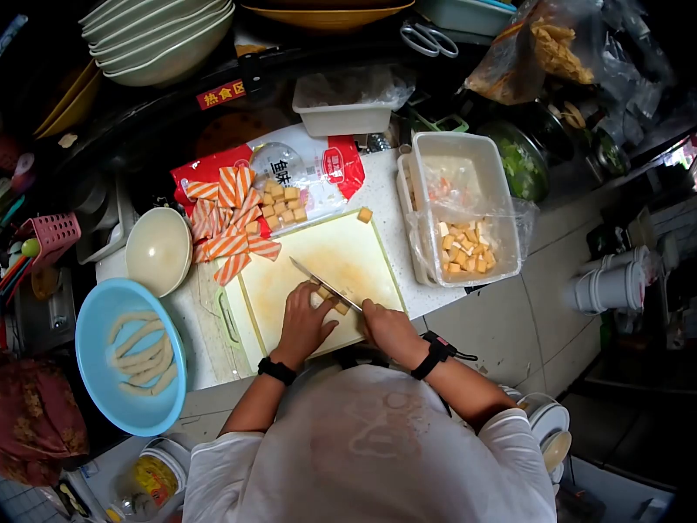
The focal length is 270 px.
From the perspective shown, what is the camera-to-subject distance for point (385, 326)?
42.2cm

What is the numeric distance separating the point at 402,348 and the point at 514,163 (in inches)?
27.05

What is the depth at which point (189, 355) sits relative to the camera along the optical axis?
50.2 centimetres

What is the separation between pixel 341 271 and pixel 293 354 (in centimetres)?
20.1

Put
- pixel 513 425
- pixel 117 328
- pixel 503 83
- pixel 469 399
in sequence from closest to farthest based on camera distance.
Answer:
pixel 513 425, pixel 469 399, pixel 503 83, pixel 117 328

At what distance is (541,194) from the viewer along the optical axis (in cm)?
67.5

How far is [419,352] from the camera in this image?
1.322 feet

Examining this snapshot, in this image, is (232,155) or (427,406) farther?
(232,155)

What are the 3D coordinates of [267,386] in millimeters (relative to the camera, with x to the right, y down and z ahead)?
(-128, 201, 384)

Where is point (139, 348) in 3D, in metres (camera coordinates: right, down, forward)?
(-0.489, 0.201, 0.463)

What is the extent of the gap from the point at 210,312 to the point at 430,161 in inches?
22.91

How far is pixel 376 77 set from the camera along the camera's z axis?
18.51 inches

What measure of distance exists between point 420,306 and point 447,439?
0.357m

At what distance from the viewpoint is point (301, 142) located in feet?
1.731

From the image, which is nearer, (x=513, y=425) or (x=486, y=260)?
(x=513, y=425)

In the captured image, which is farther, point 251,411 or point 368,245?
point 368,245

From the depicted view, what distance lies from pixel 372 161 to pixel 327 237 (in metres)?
0.224

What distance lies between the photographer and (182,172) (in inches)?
18.27

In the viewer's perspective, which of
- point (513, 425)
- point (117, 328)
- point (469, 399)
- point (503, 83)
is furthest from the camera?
point (117, 328)

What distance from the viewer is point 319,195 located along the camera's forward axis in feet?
1.958

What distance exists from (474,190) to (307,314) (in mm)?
428

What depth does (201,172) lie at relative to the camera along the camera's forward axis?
479 mm

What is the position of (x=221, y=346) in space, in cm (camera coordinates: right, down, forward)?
(-27.7, 18.4, 51.9)
